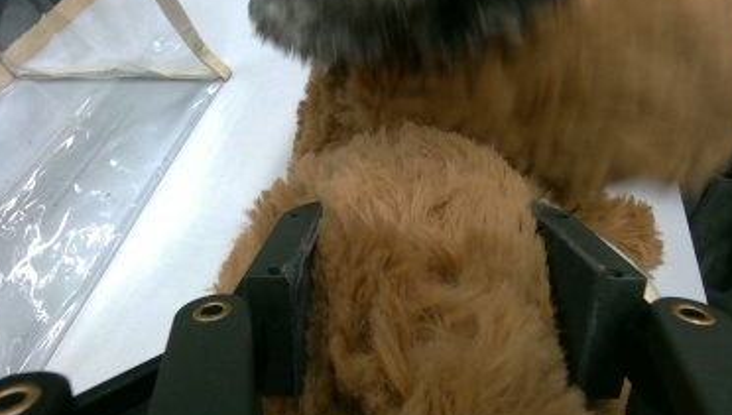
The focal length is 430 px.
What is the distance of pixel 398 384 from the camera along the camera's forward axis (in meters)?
0.07

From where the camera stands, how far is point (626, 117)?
0.459ft

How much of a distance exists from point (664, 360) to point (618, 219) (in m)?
0.11

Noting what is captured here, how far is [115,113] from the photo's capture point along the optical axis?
328 mm

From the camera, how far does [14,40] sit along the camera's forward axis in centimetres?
35.9

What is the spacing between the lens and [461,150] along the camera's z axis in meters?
0.12

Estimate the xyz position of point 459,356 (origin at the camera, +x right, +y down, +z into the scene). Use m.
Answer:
(0.017, 0.026, 0.074)

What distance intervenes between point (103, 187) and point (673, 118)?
1.019 ft

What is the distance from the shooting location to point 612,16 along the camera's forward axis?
5.10 inches

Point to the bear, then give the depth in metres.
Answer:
[431,364], 0.074 metres

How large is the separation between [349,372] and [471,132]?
0.297 feet

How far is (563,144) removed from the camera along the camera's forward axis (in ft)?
0.45

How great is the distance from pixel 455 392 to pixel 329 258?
0.04 m

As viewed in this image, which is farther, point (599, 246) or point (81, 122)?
point (81, 122)

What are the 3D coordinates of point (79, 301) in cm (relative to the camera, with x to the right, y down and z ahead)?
(-15.3, 5.1, 23.5)

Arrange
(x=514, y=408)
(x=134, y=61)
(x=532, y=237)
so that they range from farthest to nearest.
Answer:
(x=134, y=61) → (x=532, y=237) → (x=514, y=408)

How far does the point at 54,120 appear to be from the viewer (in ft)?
1.09

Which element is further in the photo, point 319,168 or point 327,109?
point 327,109
